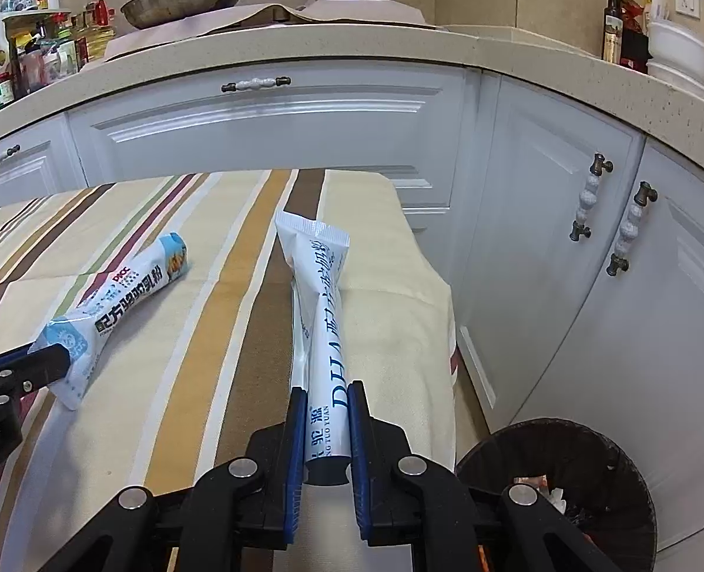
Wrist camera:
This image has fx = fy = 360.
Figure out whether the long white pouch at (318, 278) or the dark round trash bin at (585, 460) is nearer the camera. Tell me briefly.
It's the long white pouch.

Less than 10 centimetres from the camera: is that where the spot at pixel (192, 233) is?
no

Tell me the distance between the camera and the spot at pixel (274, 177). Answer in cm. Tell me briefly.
36.8 centimetres from the camera.

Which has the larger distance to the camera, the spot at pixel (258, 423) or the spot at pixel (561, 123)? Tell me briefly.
I'd go with the spot at pixel (561, 123).

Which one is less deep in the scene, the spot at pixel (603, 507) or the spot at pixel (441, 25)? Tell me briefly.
Looks like the spot at pixel (603, 507).

